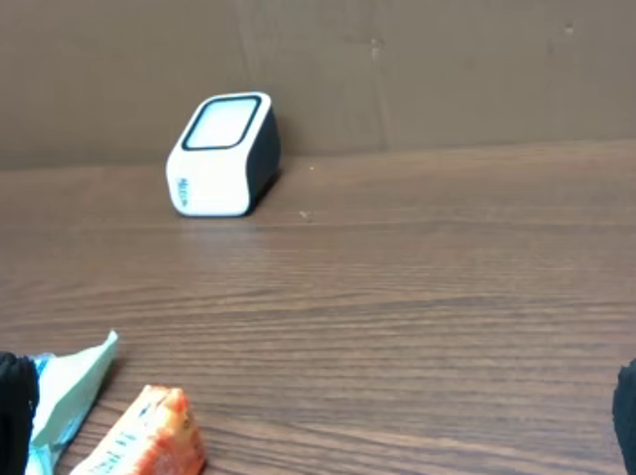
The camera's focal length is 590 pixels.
Query: Which way to the small orange packet from the tool tip, left or right? Answer in JSON.
Result: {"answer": "left"}
Query: How far does the arm still need to advance before the fingertips are even with the small orange packet (mm)? Answer in JSON.
Result: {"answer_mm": 114}
Query: In the camera's picture, would you move the gripper up or down to point at the small orange packet? Answer in JSON.
Result: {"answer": "down"}
